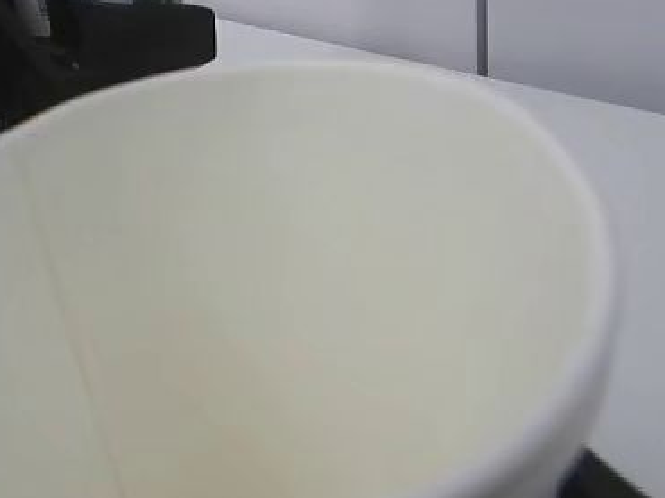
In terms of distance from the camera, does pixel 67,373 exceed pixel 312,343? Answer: no
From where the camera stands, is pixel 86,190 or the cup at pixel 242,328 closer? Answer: Pixel 86,190 is closer to the camera.
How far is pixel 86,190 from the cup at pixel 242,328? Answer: They're about 0.033 meters apart.
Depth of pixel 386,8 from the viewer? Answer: It's 0.521 meters away.
